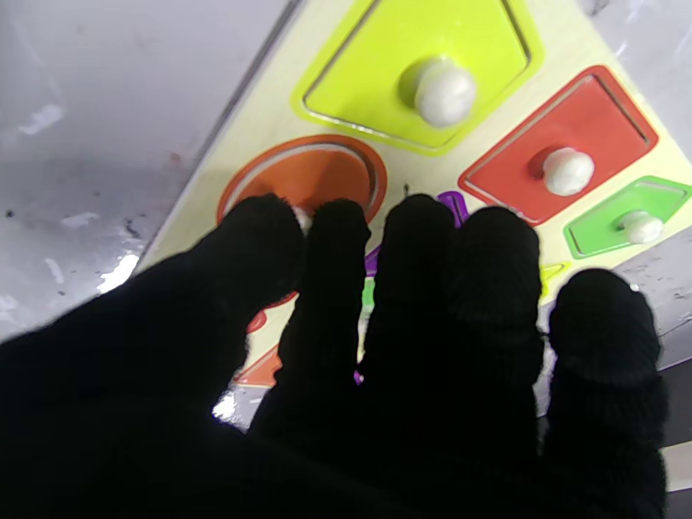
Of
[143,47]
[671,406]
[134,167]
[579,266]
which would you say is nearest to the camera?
[143,47]

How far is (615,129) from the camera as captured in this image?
11.3 centimetres

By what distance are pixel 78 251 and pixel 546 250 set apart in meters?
0.171

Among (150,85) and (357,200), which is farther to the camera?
(357,200)

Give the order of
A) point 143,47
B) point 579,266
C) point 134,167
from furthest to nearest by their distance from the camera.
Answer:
1. point 579,266
2. point 134,167
3. point 143,47

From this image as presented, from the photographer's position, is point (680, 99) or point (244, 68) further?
point (680, 99)

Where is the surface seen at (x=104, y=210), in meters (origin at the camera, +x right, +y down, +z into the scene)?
(-0.069, -0.014, 0.114)

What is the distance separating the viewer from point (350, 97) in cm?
9.1

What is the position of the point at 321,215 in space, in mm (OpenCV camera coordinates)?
(-7, -13, 115)

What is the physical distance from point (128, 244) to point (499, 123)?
0.385 ft

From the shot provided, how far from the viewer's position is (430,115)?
0.086 meters

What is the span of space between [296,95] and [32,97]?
0.186 ft

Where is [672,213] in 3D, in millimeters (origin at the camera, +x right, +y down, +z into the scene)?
(131, -18, 153)

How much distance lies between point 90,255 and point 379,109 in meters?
0.103

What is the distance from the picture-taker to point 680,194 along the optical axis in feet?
0.472

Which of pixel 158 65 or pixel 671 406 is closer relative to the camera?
pixel 158 65

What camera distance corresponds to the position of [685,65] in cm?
10.4

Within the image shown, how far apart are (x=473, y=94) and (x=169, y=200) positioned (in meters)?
0.086

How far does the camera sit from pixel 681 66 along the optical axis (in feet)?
0.341

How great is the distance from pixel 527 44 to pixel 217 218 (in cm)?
9.1

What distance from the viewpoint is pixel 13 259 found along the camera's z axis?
125 mm

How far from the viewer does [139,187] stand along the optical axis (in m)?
0.109

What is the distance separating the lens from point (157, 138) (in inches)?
3.86
